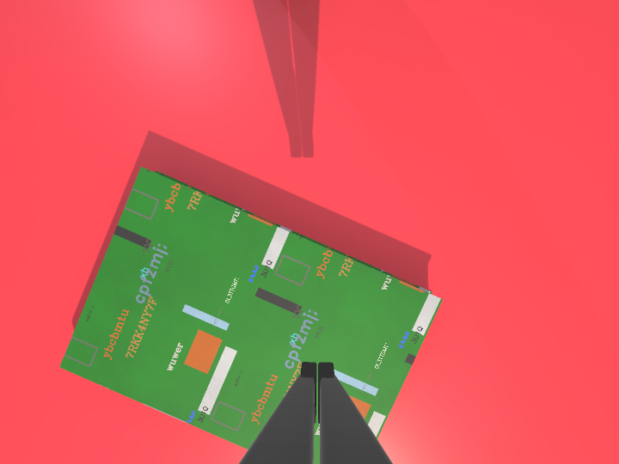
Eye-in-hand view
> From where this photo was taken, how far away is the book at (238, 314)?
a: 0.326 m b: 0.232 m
b
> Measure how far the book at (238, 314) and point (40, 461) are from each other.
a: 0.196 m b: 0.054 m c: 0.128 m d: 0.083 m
a
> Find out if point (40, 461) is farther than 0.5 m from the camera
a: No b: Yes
a
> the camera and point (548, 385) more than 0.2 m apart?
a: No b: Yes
b
